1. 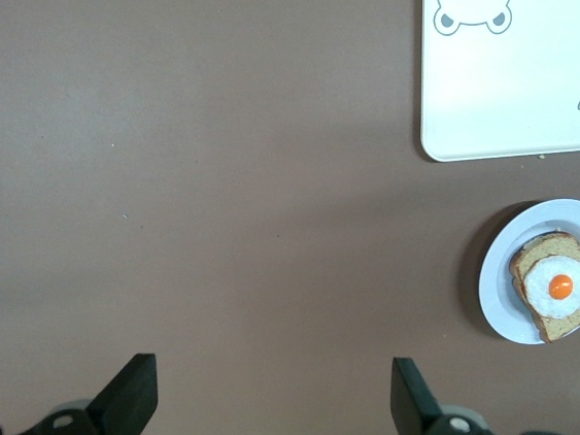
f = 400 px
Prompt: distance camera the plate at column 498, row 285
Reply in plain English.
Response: Estimated at 22.3 inches.

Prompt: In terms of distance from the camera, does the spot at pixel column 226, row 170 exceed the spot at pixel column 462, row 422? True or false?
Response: true

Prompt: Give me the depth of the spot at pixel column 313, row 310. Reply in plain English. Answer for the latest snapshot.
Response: 21.7 inches, roughly.

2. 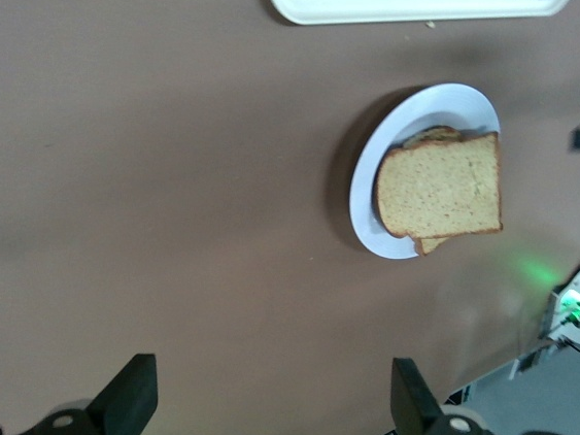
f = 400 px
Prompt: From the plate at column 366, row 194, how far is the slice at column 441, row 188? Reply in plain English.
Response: My estimate is 3.4 inches.

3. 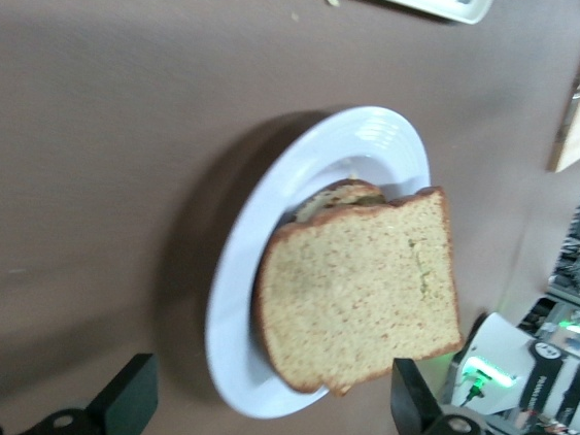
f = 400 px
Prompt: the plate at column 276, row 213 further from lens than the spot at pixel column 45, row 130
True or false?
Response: true

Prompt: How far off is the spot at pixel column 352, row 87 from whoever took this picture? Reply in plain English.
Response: Its depth is about 10.7 inches.

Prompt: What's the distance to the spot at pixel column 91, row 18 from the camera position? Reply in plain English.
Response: Roughly 6.0 inches.

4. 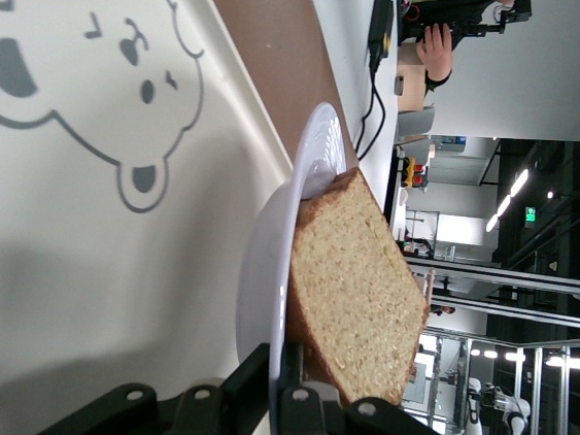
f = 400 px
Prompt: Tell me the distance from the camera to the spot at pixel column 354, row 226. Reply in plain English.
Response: I'd estimate 8.9 inches.

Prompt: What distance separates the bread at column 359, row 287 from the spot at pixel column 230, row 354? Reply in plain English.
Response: Approximately 5.4 inches.

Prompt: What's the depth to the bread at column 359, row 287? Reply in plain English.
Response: 8.1 inches or so.

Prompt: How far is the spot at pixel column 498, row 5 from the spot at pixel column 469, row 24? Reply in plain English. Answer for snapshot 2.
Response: Approximately 1.6 inches.

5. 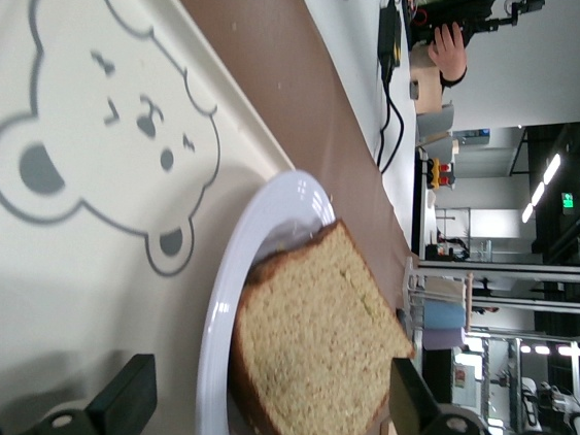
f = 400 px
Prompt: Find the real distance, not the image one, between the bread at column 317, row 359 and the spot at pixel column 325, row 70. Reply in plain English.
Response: ~12.1 inches

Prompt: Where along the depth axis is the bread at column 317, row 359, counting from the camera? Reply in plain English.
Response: About 8.7 inches.

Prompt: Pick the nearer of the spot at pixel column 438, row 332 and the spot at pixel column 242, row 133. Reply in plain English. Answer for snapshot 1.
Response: The spot at pixel column 242, row 133 is nearer the lens.

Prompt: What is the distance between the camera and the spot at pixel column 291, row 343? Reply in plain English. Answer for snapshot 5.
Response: That's 8.4 inches.

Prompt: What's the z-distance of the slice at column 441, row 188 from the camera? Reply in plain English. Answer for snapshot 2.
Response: Roughly 17.6 inches from the viewpoint.

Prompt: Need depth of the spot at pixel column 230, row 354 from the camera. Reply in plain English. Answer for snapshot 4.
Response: 11.6 inches.

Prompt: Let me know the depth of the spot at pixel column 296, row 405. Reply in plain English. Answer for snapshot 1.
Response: Estimated at 22.8 inches.

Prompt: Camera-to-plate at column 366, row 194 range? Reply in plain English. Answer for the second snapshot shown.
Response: The depth is 17.7 inches.

